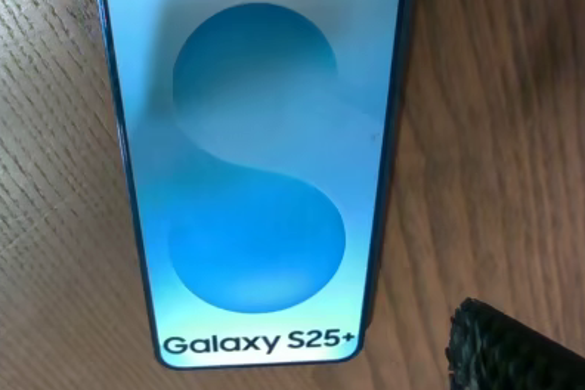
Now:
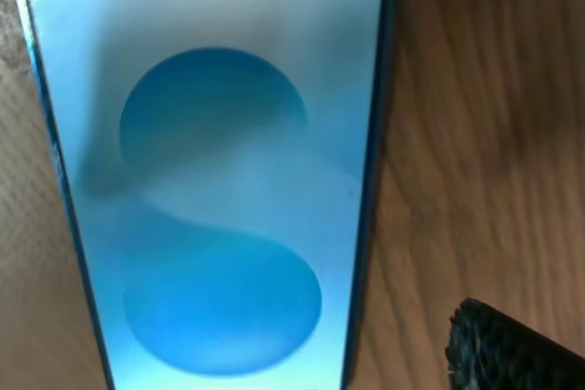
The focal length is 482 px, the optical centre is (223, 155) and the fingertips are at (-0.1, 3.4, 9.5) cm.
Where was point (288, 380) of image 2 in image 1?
[313, 318]
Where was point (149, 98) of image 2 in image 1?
[202, 47]
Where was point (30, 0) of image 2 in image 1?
out of view
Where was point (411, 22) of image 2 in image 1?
out of view
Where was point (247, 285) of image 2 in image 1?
[278, 225]
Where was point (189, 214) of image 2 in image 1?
[230, 155]
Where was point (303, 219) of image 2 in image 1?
[330, 161]
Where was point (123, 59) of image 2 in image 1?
[180, 13]
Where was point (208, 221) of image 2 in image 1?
[246, 162]
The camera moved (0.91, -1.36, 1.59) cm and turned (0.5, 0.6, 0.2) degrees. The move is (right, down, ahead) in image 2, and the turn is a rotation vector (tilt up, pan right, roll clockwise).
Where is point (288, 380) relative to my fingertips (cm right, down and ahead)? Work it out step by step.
In image 1: (313, 318)
Lens distortion: small
Corrected for the turn = (313, 318) rotated by (-0.5, -0.6, -0.2) degrees = (309, 322)
Shift in y = 322 − 380 = -58 px
Pixels from centre = 322 − 155 = 167 px
Depth = (focal length × move down − pixels from centre × move ahead) / shift = (482 × (-1.36) − 167 × 1.59) / (-58) = (-655.52 − 265.53) / (-58) = -921.05 / (-58) = 15.9 cm
Right of the camera = (x − centre x) × depth / focal length = (288 − 223) × 15.9 / 482 = 2.1 cm
Down from the camera = (y − centre y) × depth / focal length = (380 − 155) × 15.9 / 482 = 7.4 cm
Offset = (right, down, depth) − fingertips = (2.1, 7.4, 15.9) − (-0.1, 3.4, 9.5) = (2.2, 4.0, 6.4) cm
Between the fingers? no
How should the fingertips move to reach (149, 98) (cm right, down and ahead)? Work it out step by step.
In image 1: (202, 47)
Lens distortion: small
Corrected for the turn = (202, 47) rotated by (-0.5, -0.6, -0.2) degrees = (197, 51)
Shift in x = 197 − 149 = 48 px
Pixels from centre = 197 − 223 = -26 px
Depth = (focal length × move right − pixels from centre × move ahead) / shift = (482 × 0.91 − (-26) × 1.59) / 48 = (438.62 − (-41.34)) / 48 = 479.96 / 48 = 10.0 cm
Right of the camera = (x − centre x) × depth / focal length = (149 − 223) × 10.0 / 482 = -1.5 cm
Down from the camera = (y − centre y) × depth / focal length = (98 − 155) × 10.0 / 482 = -1.2 cm
Offset = (right, down, depth) − fingertips = (-1.5, -1.2, 10.0) − (-0.1, 3.4, 9.5) = (-1.4, -4.6, 0.5) cm
Between the fingers? no
